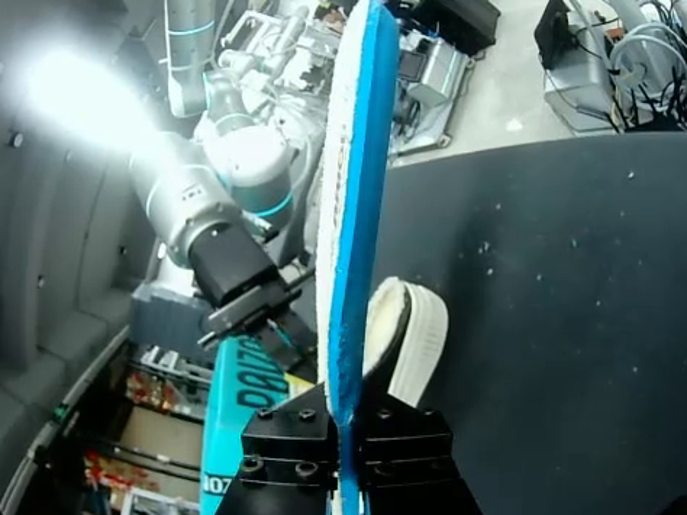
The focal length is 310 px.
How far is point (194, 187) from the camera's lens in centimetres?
28.8

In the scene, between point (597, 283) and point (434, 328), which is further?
point (434, 328)

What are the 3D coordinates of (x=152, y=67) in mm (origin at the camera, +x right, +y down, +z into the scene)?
(-2277, -2325, 2621)

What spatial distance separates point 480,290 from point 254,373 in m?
0.410

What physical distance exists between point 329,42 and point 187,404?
13.806 feet

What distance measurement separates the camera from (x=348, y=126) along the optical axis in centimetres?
6.2

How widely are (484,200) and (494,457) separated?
21.7 cm

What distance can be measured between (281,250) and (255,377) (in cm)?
90.4

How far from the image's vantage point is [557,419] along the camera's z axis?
0.130 metres

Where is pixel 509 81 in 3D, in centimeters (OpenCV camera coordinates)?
(89.6, -97.2, 129.2)

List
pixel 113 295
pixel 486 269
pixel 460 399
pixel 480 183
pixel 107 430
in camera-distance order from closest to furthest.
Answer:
pixel 460 399 → pixel 486 269 → pixel 480 183 → pixel 107 430 → pixel 113 295

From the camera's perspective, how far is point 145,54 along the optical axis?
7.706ft

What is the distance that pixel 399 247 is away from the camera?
385 millimetres

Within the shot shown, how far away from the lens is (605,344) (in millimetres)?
121

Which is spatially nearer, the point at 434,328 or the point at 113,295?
the point at 434,328

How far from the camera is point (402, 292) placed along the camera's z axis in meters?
0.257

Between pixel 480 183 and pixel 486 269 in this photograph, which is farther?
pixel 480 183

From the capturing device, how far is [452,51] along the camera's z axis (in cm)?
161.8

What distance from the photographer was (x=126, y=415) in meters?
2.826

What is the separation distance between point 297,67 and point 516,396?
4.351 m

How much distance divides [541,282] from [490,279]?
50 millimetres

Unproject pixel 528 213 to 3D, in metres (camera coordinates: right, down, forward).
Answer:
(0.144, -0.036, 0.208)

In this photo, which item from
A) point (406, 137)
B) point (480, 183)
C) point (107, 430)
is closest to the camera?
point (480, 183)
